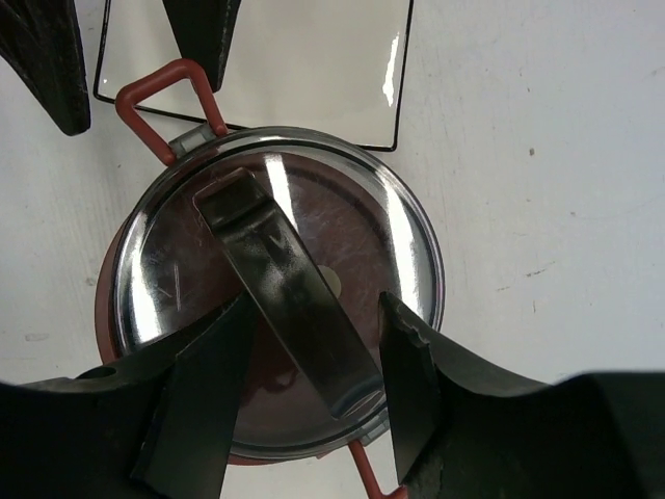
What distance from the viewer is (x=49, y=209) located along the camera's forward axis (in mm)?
283

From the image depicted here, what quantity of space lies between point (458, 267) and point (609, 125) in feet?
0.690

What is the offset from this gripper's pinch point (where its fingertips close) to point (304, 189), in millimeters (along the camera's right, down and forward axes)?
(-6, -45, 24)

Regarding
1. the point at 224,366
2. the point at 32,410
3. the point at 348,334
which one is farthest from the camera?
the point at 348,334

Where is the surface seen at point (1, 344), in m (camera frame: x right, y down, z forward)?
(-0.232, 0.062, 0.281)

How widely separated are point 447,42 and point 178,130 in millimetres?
235

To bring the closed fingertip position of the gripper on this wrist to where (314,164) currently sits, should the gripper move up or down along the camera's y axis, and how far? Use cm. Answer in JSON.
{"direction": "up", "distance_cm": 5.5}

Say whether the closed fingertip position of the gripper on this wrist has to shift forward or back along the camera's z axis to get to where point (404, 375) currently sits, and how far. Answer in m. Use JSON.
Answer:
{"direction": "back", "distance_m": 0.053}

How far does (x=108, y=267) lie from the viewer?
16.0cm

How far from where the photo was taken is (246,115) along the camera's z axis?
0.298 metres

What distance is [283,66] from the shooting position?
305 millimetres

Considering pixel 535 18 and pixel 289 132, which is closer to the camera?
pixel 289 132

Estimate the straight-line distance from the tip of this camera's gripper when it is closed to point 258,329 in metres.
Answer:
0.031

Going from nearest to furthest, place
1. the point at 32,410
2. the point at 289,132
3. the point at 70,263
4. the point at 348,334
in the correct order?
the point at 32,410 < the point at 348,334 < the point at 289,132 < the point at 70,263

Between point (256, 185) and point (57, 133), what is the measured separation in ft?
0.721

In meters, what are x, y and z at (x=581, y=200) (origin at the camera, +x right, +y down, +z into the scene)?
(0.239, -0.054, 0.389)

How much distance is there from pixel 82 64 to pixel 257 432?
155mm

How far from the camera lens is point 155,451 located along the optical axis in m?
0.067

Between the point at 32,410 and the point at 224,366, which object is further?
the point at 224,366

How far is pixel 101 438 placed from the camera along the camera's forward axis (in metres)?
0.054

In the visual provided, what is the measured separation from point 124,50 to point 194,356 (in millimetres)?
274

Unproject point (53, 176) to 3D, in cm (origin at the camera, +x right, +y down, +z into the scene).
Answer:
(-19.6, -5.6, 28.2)

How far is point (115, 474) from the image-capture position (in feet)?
0.198

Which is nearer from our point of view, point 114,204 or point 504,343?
point 114,204

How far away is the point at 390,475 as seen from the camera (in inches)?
14.13

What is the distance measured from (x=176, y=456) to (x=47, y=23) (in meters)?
0.126

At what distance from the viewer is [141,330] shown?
0.162 metres
